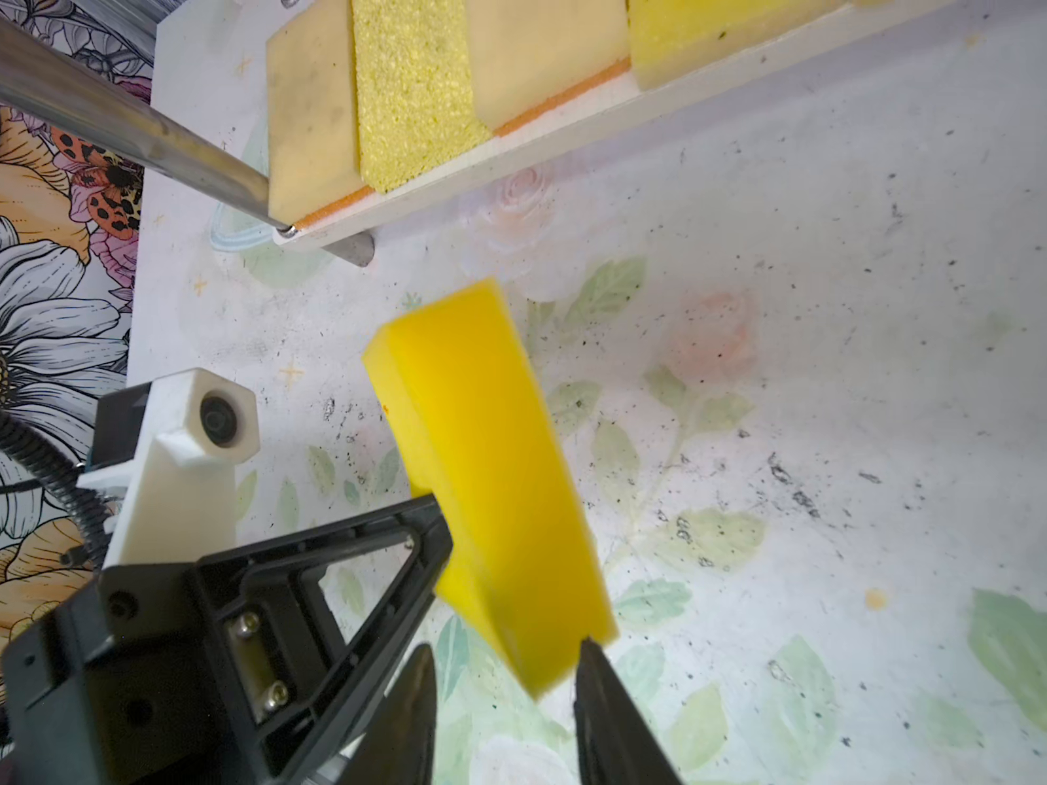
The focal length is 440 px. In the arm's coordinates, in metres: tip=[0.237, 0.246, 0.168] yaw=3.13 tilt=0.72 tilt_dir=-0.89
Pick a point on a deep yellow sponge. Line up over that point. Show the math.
Deep yellow sponge: pixel (445, 361)
Spot straight below the gripper: (540, 633)
Gap right in the picture ≈ -0.019 m
Gap up in the picture ≈ 0.062 m
Picture right, in the arm's axes = (cos(yaw), sin(yaw)) = (cos(3.13), sin(3.13)) = (-1.000, 0.012)
Picture up, in the arm's axes = (-sin(yaw), cos(yaw)) = (-0.012, -1.000)
Move = gap right · picture right + gap up · picture up = -0.019 · (-1.000, 0.012) + 0.062 · (-0.012, -1.000) = (0.018, -0.062) m
New position = tip + move = (0.237, 0.246) + (0.018, -0.062) = (0.255, 0.184) m
Distance to move = √(0.018² + (-0.062)²) = 0.065 m
Lined up before the move (within 0.02 m)? 0.065 ≥ 0.02, so no
